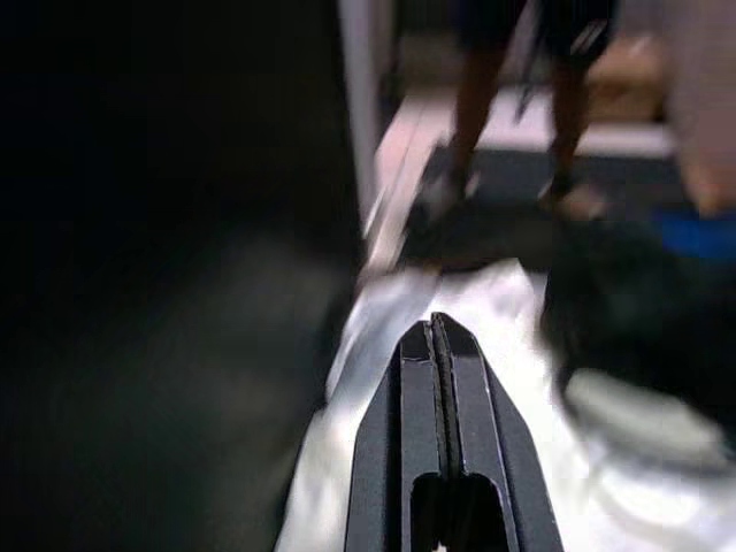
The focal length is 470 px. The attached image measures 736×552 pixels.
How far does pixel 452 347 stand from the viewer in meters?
0.089

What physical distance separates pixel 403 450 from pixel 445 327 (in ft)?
0.110

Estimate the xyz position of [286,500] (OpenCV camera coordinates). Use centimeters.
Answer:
(-4.1, 10.6, 22.4)

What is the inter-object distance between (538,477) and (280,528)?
0.605ft

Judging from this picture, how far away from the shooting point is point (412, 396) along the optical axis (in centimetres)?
7.9

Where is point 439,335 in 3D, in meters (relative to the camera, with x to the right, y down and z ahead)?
(0.014, 0.011, 0.096)

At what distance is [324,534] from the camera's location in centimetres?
19.5

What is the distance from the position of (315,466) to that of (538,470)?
6.25 inches

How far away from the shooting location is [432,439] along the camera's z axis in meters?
0.071

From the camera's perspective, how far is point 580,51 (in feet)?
3.633

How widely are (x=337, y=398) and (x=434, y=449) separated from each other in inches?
6.79

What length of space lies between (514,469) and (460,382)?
17mm

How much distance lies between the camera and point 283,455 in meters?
0.224

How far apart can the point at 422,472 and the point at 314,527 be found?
0.156m

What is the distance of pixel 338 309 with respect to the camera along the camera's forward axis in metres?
0.296

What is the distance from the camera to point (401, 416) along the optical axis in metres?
0.075

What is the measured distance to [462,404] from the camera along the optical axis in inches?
3.03

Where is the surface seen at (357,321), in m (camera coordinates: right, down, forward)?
(-0.011, 0.027, 0.304)
